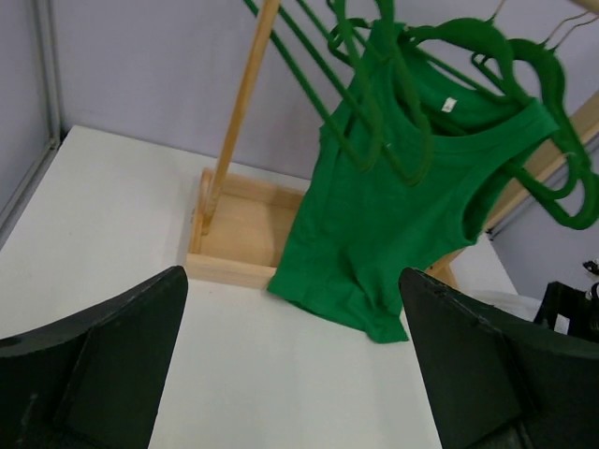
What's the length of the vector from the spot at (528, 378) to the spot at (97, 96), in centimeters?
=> 84.4 cm.
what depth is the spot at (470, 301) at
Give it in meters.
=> 0.105 m.
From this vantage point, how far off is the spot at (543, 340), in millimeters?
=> 77 mm.
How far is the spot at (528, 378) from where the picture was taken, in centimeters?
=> 6.8 cm.
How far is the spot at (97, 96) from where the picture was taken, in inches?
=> 28.4 in.
